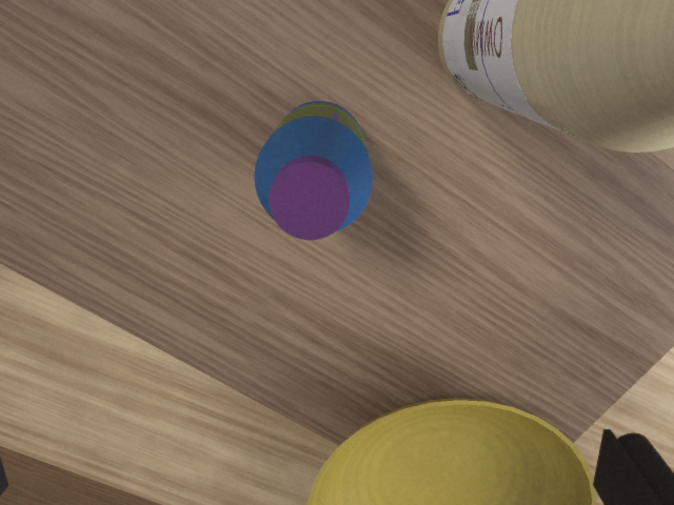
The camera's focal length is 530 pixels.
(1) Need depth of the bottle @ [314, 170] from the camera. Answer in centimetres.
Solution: 19.3cm or so.
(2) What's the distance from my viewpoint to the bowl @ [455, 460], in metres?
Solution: Approximately 0.380m.
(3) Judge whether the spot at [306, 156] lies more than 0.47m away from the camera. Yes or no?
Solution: No
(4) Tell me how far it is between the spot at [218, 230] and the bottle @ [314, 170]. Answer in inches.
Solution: It comes to 5.7in.
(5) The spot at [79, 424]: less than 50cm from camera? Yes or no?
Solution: Yes
